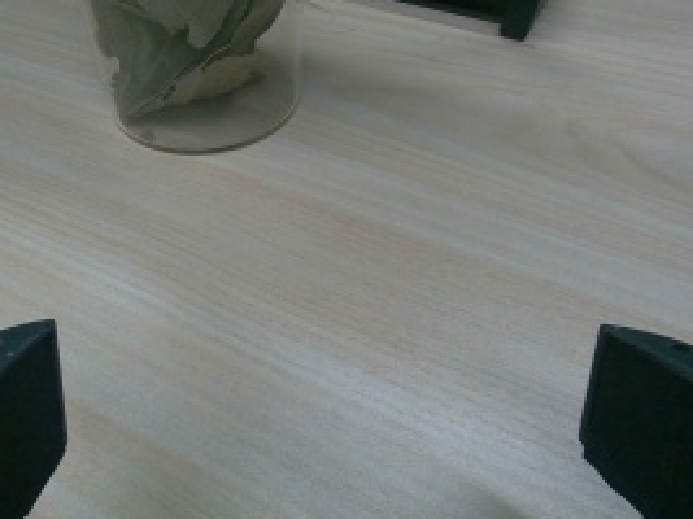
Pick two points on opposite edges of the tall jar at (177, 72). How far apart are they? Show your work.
True size ≈ 6.1 cm
Opposite edges: (99, 72), (299, 72)
Size in pixels = 299 - 99 = 200 px
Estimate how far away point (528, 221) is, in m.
0.16
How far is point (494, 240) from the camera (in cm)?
15.2
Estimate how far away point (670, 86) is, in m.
0.19
